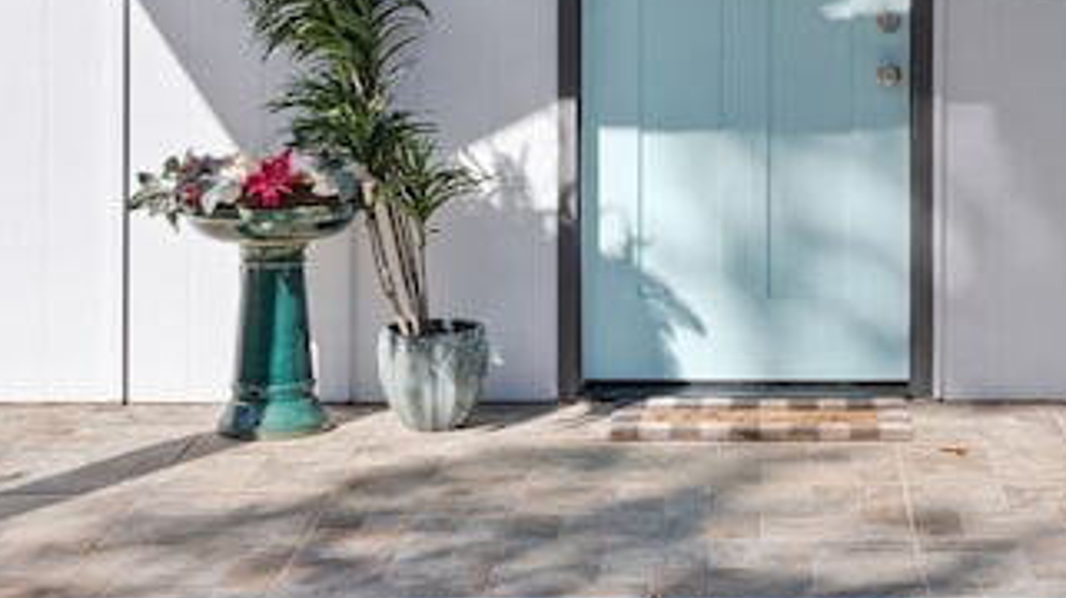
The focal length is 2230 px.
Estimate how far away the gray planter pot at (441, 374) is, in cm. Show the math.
Edges: (433, 317), (433, 432)
Real size ≈ 27.7 cm
Size in the image = 432 − 317 = 115 px
Depth = focal length × real size ÷ size in the image = 2230 × 27.7 ÷ 115 = 537.1 cm
